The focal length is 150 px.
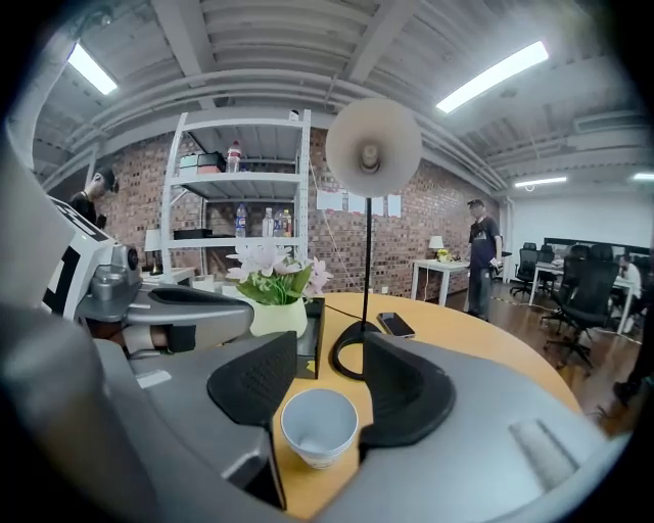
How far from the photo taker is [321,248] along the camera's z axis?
164.0cm

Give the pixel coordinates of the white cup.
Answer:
[319, 423]

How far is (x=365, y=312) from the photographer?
0.42 meters

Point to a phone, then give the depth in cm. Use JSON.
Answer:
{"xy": [395, 325], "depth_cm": 43.0}

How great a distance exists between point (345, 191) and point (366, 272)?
147.4 centimetres

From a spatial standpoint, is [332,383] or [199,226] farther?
[199,226]

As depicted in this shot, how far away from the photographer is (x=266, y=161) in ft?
4.35

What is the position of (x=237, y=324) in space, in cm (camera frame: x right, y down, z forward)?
(-7.7, 5.5, 11.1)

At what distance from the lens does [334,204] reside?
1624mm

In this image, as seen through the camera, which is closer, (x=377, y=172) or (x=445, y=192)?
(x=377, y=172)

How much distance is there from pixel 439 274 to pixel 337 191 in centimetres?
210.8

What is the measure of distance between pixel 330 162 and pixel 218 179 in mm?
946

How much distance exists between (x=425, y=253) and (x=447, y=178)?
4.810ft

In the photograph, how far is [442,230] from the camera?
2.17 metres

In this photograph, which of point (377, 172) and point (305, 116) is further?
point (305, 116)

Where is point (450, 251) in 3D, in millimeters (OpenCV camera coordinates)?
(2100, -106, 2279)

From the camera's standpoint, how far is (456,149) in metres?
1.68

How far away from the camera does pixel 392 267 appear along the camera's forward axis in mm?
1929

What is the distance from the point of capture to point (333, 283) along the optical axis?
5.649ft
